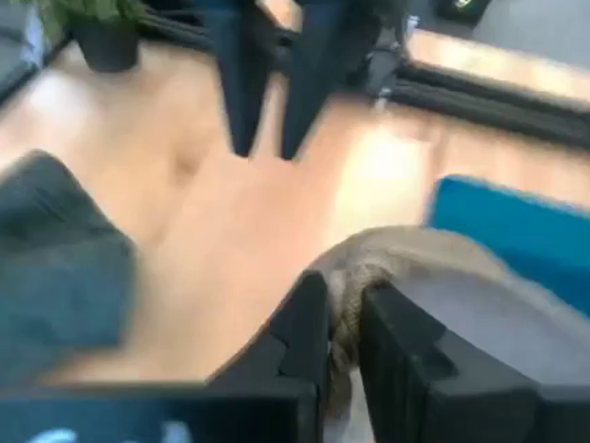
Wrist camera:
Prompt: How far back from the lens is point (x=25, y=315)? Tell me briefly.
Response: Roughly 29.5 centimeters from the viewpoint.

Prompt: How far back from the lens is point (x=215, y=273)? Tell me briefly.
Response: Roughly 39.0 centimeters from the viewpoint.

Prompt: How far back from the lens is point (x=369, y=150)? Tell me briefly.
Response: Roughly 50.6 centimeters from the viewpoint.

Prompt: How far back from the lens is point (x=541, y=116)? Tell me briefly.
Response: Roughly 55.1 centimeters from the viewpoint.

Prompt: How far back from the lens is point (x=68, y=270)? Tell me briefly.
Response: Roughly 29.6 centimeters from the viewpoint.

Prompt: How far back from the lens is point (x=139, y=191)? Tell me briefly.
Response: Roughly 43.6 centimeters from the viewpoint.

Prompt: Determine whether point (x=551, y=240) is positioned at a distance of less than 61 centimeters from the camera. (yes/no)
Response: Yes.

